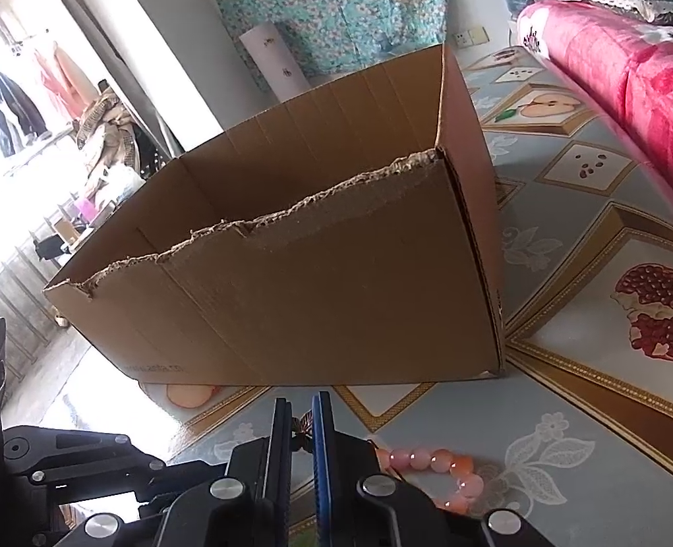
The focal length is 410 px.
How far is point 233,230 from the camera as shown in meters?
0.15

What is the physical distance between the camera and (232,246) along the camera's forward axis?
15.9 cm

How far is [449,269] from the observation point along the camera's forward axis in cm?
14.1

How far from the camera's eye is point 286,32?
6.407 ft

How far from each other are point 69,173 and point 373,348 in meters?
2.88

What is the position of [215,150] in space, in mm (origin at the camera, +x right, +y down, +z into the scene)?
(-121, -128, 389)

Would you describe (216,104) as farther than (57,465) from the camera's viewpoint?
Yes

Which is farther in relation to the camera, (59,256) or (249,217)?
(59,256)

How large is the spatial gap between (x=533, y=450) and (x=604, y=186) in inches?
7.54

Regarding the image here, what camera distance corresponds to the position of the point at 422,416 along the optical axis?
0.585 ft

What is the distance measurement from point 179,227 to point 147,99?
1810 millimetres

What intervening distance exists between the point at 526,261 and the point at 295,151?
23.5cm

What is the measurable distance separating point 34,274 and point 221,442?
2606 mm

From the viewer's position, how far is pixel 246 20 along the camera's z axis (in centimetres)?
192.7

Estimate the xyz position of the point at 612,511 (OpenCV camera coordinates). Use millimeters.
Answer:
(103, 81, 102)

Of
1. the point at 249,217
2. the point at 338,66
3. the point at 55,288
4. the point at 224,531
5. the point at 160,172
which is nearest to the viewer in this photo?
the point at 224,531

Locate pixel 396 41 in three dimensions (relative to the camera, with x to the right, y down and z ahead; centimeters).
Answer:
(33.8, -122.6, 188.0)

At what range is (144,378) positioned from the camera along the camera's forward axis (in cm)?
29.6

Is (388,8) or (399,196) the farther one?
(388,8)

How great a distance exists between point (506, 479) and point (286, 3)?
2321mm

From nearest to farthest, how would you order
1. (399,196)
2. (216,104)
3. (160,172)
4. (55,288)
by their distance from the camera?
1. (399,196)
2. (55,288)
3. (160,172)
4. (216,104)

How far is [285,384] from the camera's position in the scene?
230 millimetres

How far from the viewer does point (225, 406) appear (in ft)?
0.79
